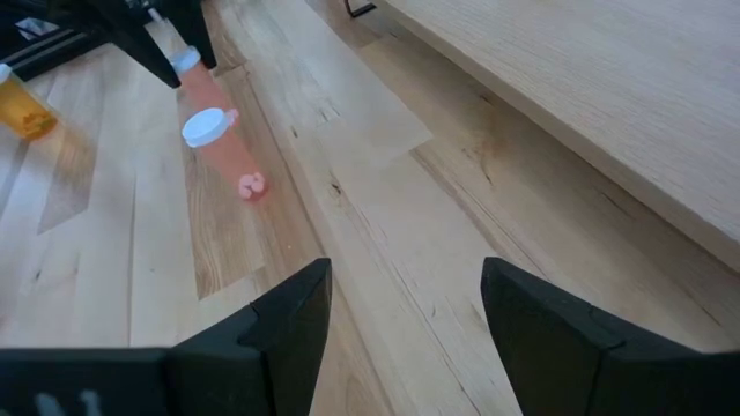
Aligning the TCP with the pink bottle at x=209, y=134 requires a shift to the left.
The fingertips would come level with the pink bottle at x=209, y=134 after a forward move of 12.1 centimetres.
